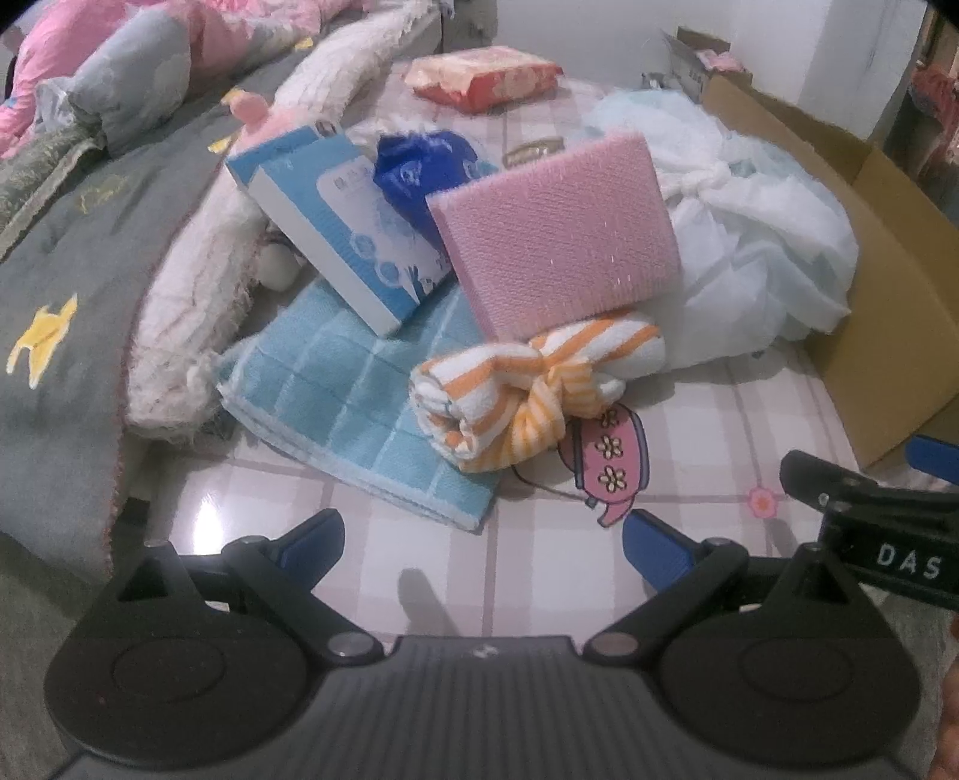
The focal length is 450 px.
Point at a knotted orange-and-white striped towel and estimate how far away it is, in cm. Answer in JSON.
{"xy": [491, 404], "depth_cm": 17.2}
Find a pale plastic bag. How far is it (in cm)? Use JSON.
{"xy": [767, 242], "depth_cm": 20.4}
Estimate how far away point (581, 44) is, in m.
1.419
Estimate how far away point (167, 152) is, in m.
0.317
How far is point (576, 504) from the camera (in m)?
0.203
